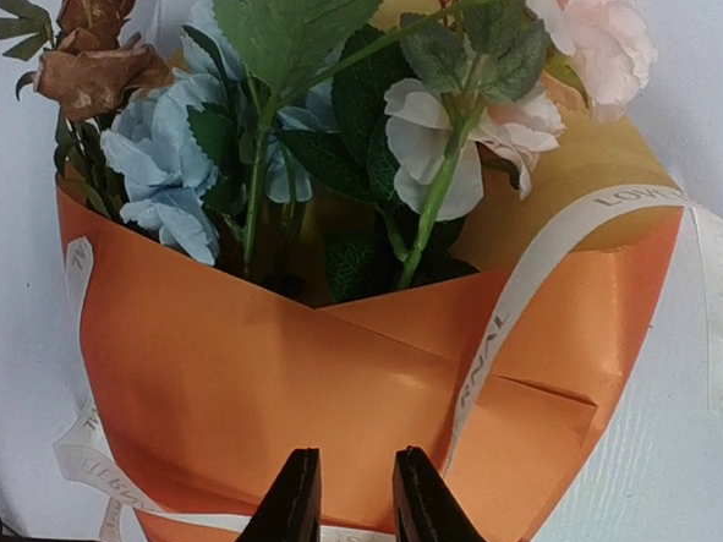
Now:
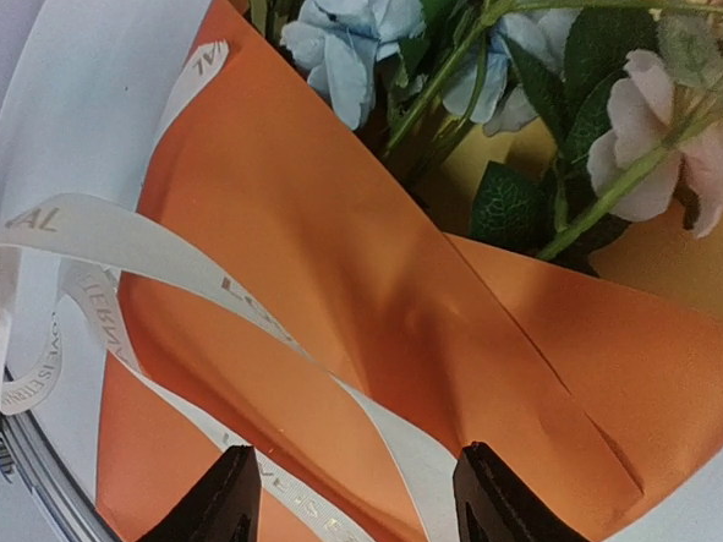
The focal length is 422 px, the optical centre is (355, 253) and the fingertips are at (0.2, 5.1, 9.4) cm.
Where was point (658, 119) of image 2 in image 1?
[438, 128]
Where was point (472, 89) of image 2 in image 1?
[287, 176]
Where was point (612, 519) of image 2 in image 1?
[580, 436]
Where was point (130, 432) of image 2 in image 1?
out of view
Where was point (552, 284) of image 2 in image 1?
[419, 303]
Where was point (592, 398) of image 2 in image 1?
[500, 364]
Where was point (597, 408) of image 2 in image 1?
[508, 368]
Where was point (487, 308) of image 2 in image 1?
[381, 345]
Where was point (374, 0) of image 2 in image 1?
[171, 166]
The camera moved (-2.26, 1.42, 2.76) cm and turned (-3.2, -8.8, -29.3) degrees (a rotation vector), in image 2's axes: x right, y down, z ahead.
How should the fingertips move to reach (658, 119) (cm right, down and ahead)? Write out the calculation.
Same point in image 1: (438, 128)
Lens distortion: too large to triangulate
Depth ≈ 9.2 cm
Right of the camera ≈ 8.4 cm
Down from the camera ≈ -3.7 cm
Offset = (right, down, depth) - fingertips = (8.4, -3.7, 9.2) - (0.2, 5.1, 9.4) = (8.2, -8.8, -0.2) cm
Is that point where the fingertips would close? no
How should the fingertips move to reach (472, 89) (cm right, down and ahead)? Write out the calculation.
Same point in image 1: (287, 176)
Lens distortion: too large to triangulate
Depth ≈ 13.6 cm
Right of the camera ≈ 4.1 cm
Down from the camera ≈ -5.7 cm
Offset = (right, down, depth) - fingertips = (4.1, -5.7, 13.6) - (0.2, 5.1, 9.4) = (3.9, -10.8, 4.2) cm
Is that point where the fingertips would close? no
